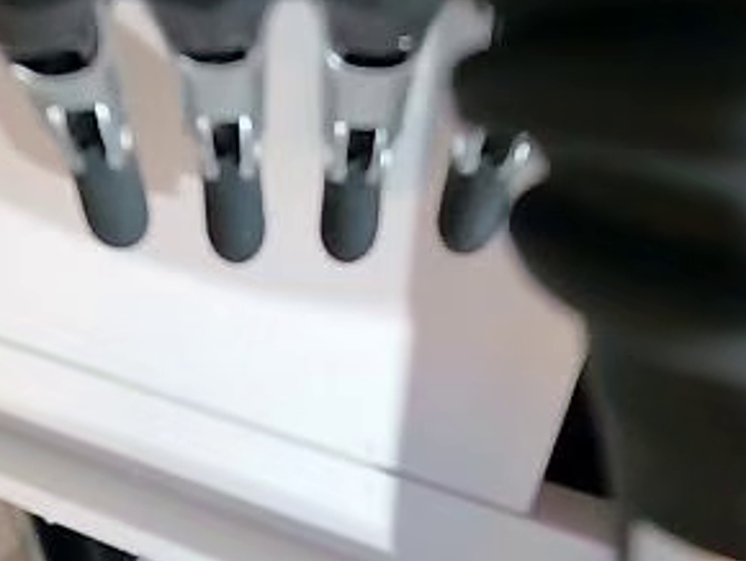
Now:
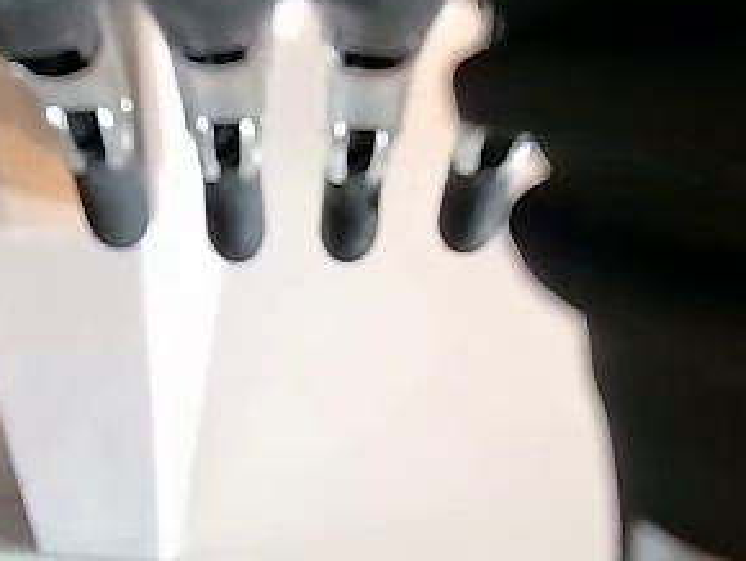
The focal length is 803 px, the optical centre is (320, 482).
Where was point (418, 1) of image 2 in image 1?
on the gripper
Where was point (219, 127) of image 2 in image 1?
on the gripper
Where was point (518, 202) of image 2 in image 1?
on the gripper
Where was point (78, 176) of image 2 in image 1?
on the gripper
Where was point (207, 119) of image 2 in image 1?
on the gripper
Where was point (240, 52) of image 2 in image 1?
on the gripper
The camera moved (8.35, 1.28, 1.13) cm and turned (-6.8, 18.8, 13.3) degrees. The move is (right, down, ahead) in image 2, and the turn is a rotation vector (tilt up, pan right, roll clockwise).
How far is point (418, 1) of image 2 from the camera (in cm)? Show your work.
In image 1: it moves with the camera, so can't triangulate
Depth by eye ≈ 8.5 cm
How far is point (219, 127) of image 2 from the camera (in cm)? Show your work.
In image 1: it moves with the camera, so can't triangulate
Depth by eye ≈ 12.5 cm
